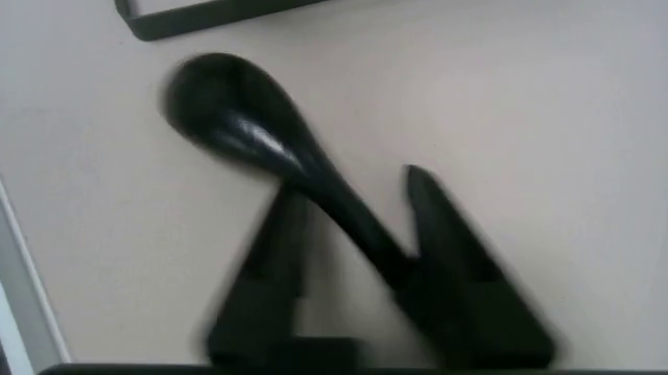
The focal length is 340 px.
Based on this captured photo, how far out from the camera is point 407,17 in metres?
0.132

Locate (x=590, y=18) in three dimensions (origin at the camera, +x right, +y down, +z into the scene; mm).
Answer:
(101, -66, 132)

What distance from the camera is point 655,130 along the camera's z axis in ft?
0.405

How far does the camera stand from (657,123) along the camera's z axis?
12.3 centimetres

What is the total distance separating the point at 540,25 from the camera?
0.130 meters

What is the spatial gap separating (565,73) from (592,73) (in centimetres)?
1.0

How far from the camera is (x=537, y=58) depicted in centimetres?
12.8

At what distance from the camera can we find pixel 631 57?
128mm

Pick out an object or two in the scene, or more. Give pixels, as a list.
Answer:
- black spoon [241,105]

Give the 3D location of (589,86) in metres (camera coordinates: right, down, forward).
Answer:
(0.097, -0.038, 0.127)

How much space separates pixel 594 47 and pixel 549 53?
1.8 centimetres

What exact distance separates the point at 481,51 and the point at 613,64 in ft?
0.162

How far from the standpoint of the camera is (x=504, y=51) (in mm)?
129

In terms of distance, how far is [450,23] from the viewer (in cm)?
13.1
